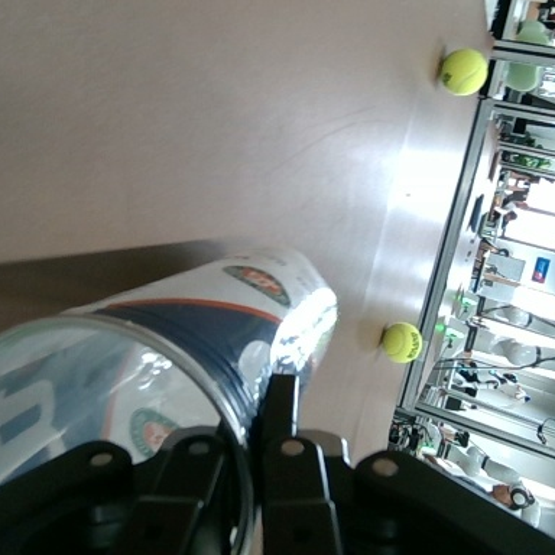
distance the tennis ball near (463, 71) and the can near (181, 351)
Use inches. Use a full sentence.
Between the tennis ball near (463, 71) and the can near (181, 351), the distance is 30.3 in.
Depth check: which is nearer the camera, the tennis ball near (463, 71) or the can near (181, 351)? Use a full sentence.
Comparing how far the tennis ball near (463, 71) and the can near (181, 351) are from the camera, the nearer is the can.
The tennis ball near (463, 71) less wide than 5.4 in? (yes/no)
Yes
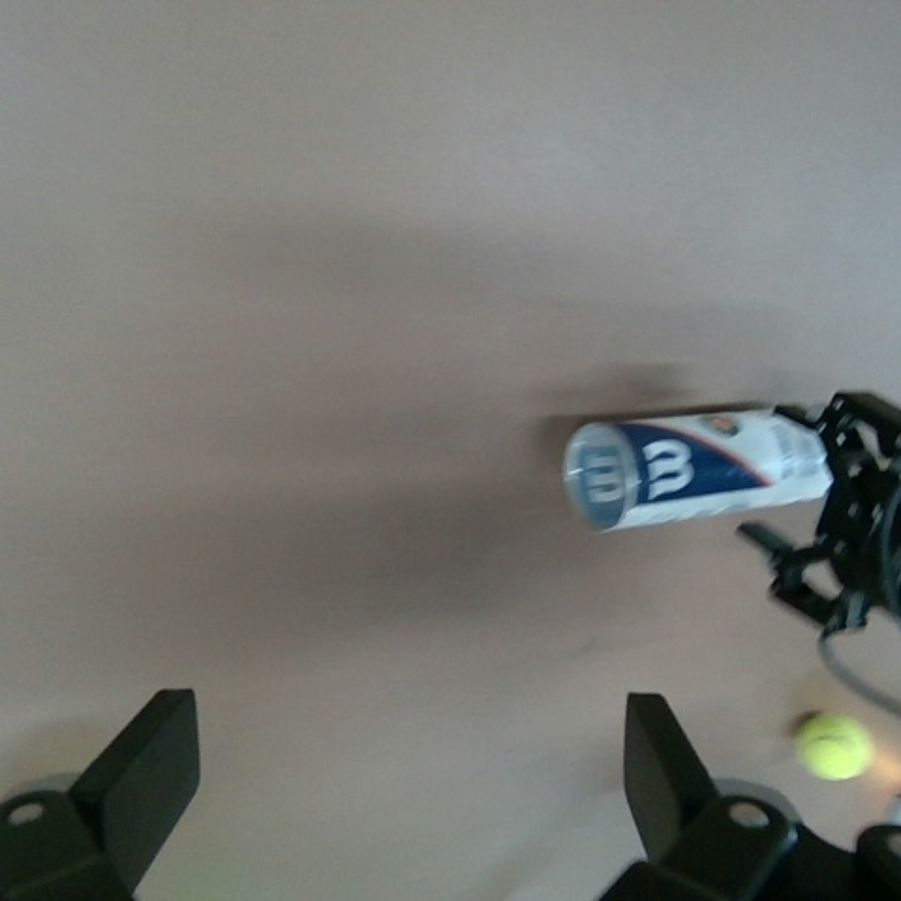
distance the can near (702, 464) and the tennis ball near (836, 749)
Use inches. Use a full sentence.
Between the can near (702, 464) and the tennis ball near (836, 749), the distance is 19.6 in.
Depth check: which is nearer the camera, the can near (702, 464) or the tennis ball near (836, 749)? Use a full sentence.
Comparing how far the can near (702, 464) and the tennis ball near (836, 749) are from the camera, the nearer is the can.
